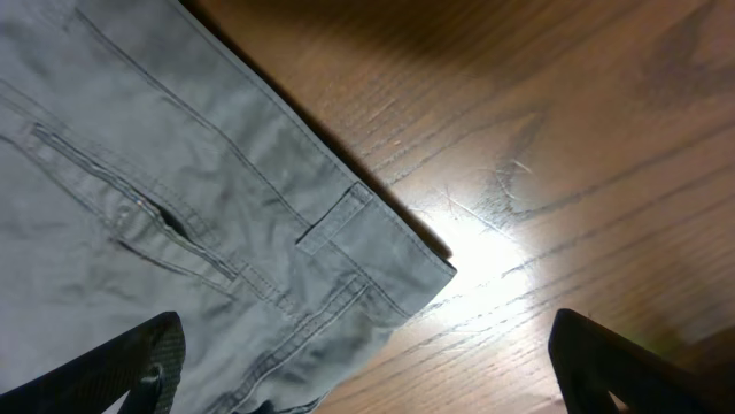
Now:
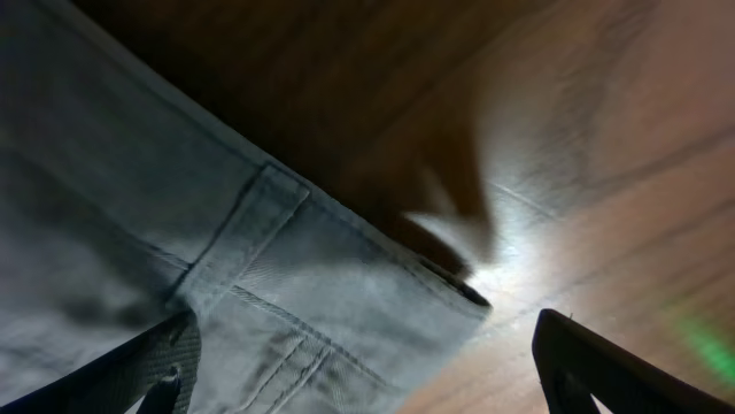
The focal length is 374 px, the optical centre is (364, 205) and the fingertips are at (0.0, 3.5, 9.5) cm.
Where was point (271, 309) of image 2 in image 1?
[344, 256]
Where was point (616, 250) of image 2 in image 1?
[532, 252]
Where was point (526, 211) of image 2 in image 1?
[480, 223]
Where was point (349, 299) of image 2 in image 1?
[384, 256]
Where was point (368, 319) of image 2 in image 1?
[392, 268]
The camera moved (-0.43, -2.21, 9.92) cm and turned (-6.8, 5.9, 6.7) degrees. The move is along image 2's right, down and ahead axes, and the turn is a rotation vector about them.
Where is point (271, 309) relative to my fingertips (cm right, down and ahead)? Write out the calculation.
In image 1: (344, 256)
Lens distortion: small
Corrected for the turn = (344, 256) rotated by (6.8, -5.9, -6.7) degrees = (309, 216)
Shift in y = 216 − 309 = -93 px
Pixels from centre = 216 − 205 = 11 px
Depth = (focal length × move down − pixels from centre × move ahead) ÷ shift = (374 × (-2.21) − 11 × 9.92) ÷ (-93) = (-826.54 − 109.12) ÷ (-93) = -935.66 ÷ (-93) = 10.1 cm
Right of the camera = (x − centre x) × depth ÷ focal length = (271 − 364) × 10.1 ÷ 374 = -2.5 cm
Down from the camera = (y − centre y) × depth ÷ focal length = (309 − 205) × 10.1 ÷ 374 = 2.8 cm
Offset = (right, down, depth) − fingertips = (-2.5, 2.8, 10.1) − (0.0, 3.5, 9.5) = (-2.5, -0.7, 0.6) cm
Between the fingers? maybe
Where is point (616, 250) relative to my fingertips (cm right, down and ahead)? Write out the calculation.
In image 1: (532, 252)
Lens distortion: small
Corrected for the turn = (532, 252) rotated by (6.8, -5.9, -6.7) degrees = (489, 190)
Shift in x = 489 − 616 = -127 px
Pixels from centre = 489 − 364 = 125 px
Depth = (focal length × move right − pixels from centre × move ahead) ÷ shift = (374 × (-0.43) − 125 × 9.92) ÷ (-127) = (-160.82 − 1240) ÷ (-127) = -1400.82 ÷ (-127) = 11.0 cm
Right of the camera = (x − centre x) × depth ÷ focal length = (616 − 364) × 11.0 ÷ 374 = 7.4 cm
Down from the camera = (y − centre y) × depth ÷ focal length = (250 − 205) × 11.0 ÷ 374 = 1.3 cm
Offset = (right, down, depth) − fingertips = (7.4, 1.3, 11.0) − (0.0, 3.5, 9.5) = (7.4, -2.2, 1.5) cm
Between the fingers? no
